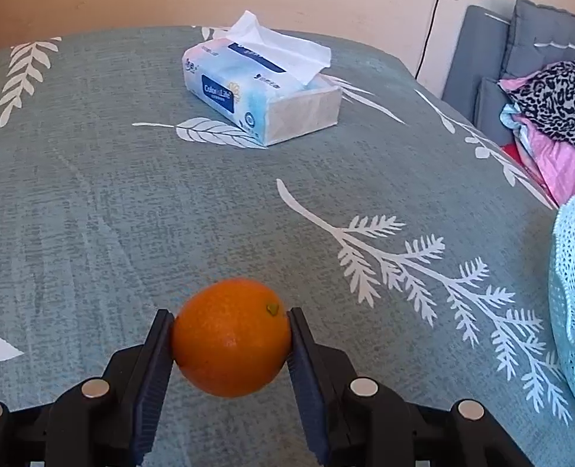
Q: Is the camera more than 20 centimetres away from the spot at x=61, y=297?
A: No
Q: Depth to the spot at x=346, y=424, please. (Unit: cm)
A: 7.3 centimetres
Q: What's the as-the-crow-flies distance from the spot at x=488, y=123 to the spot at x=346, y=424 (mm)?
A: 1553 millimetres
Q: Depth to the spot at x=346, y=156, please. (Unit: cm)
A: 29.6 centimetres
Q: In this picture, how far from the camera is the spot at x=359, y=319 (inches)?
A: 7.6 inches
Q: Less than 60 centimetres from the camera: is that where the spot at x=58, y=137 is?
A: Yes
